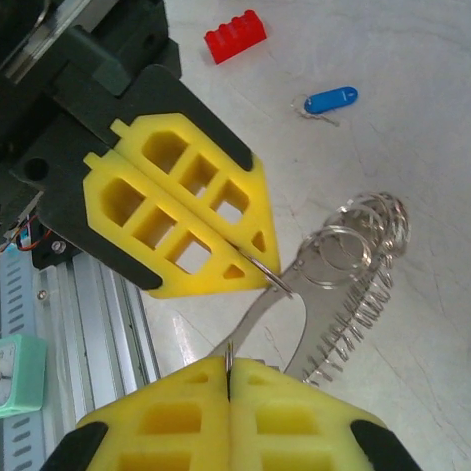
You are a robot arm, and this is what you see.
Sighting down the gripper, is the red toy brick seen at (237, 36) within 2in of that line?
A: Yes
B: No
B
The red toy brick seen at (237, 36): still ahead of the fingertips after they advance 29in in the direction they face?
A: Yes
B: No
B
